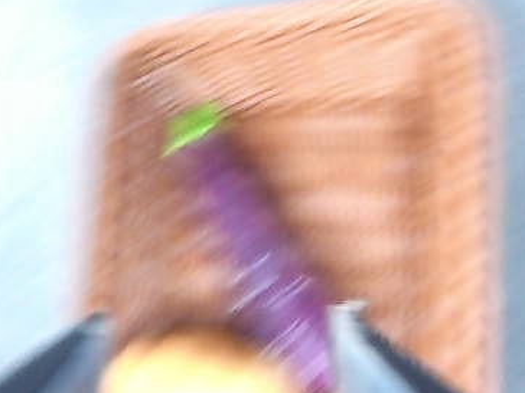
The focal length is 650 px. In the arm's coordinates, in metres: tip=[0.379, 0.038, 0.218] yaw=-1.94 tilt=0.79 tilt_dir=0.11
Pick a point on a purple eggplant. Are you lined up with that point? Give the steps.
Purple eggplant: pixel (280, 300)
Going straight down, the gripper lands at: (409, 375)
Offset right in the picture ≈ -0.044 m
Offset up in the picture ≈ 0.030 m
Picture right, in the arm's axes = (cos(yaw), sin(yaw)) = (cos(-1.94), sin(-1.94)) = (-0.361, -0.933)
Picture up, in the arm's axes = (-sin(yaw), cos(yaw)) = (0.933, -0.361)
Move = offset right · picture right + offset up · picture up = -0.044 · (-0.361, -0.933) + 0.030 · (0.933, -0.361) = (0.044, 0.030) m
Target = tip + move = (0.379, 0.038) + (0.044, 0.030) = (0.423, 0.068) m
Length of the move = √(0.044² + 0.030²) = 0.053 m
Lined up (within 0.02 m)? 0.053 ≥ 0.02, so no
